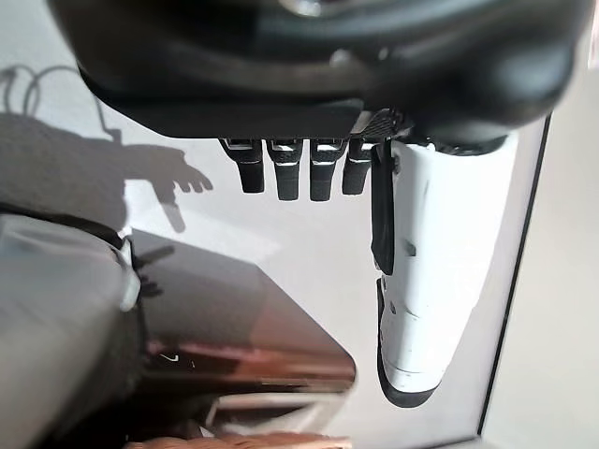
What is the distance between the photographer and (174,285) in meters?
0.366

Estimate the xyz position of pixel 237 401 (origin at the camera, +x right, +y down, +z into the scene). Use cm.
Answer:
(-7.3, 18.4, 30.2)

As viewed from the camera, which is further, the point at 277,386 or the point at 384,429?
the point at 384,429

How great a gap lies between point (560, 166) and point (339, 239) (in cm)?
102.5

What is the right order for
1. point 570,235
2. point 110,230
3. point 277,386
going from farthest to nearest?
point 570,235
point 110,230
point 277,386

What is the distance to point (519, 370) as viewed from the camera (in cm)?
122.5

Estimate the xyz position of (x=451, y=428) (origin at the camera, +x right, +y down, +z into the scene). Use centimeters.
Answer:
(58.8, 86.6, 123.6)

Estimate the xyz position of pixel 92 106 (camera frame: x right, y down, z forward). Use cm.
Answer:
(-34.5, -18.1, 47.5)

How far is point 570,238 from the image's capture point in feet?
3.692

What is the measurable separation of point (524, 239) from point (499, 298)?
27.7 centimetres

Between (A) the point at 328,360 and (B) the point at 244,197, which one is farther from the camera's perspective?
(B) the point at 244,197

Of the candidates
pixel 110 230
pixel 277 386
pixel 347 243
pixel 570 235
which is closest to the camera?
pixel 277 386

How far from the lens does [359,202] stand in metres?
0.830

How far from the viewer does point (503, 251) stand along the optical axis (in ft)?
4.118

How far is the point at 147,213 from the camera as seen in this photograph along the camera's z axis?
0.535 m

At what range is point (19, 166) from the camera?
0.434 metres

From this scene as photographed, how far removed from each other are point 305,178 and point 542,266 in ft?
3.596

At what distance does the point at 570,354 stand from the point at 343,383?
1182 mm

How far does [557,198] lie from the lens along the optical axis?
1180mm

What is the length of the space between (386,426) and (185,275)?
0.944 m

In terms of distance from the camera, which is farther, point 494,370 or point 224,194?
point 494,370

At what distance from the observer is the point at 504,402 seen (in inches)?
49.56

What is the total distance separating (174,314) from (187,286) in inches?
3.43
